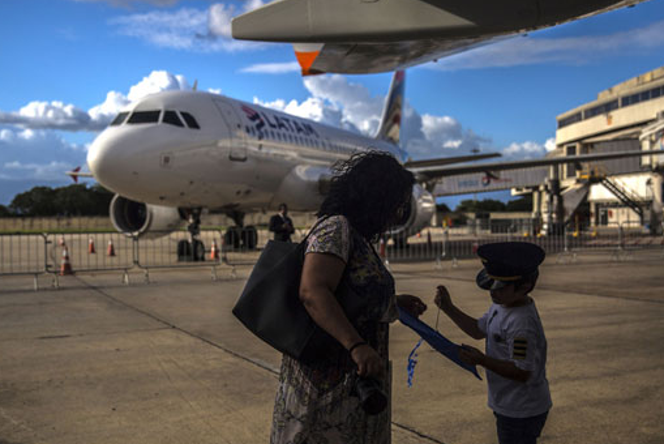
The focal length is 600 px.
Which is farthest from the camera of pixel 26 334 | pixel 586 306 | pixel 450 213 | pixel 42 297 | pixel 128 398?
pixel 450 213

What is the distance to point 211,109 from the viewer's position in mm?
12720

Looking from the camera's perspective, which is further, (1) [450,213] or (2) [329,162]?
(1) [450,213]

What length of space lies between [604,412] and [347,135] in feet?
54.5

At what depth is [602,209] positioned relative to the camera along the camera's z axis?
43.5 meters

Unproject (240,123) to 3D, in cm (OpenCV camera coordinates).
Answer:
(-200, -216, 1329)

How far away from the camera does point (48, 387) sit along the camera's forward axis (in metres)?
3.99

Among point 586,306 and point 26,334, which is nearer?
point 26,334

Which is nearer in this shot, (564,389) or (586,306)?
(564,389)

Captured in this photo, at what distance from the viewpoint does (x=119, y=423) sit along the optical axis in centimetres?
329

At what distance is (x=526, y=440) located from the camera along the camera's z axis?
79.8 inches

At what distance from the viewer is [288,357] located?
180 centimetres

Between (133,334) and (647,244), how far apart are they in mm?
17209

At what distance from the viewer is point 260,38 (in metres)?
3.50

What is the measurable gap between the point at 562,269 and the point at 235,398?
9813 mm

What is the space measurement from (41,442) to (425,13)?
306cm

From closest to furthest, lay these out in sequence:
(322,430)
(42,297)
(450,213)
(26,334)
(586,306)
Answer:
(322,430) → (26,334) → (586,306) → (42,297) → (450,213)

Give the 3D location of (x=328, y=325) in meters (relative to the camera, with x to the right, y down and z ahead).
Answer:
(-0.01, 0.28, 1.63)

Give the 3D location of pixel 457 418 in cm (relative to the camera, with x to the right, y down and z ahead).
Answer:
(69, 108, 331)

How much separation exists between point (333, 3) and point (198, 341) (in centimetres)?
323

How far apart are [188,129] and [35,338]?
695 cm

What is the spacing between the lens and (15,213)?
7685cm

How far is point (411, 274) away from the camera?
37.1ft
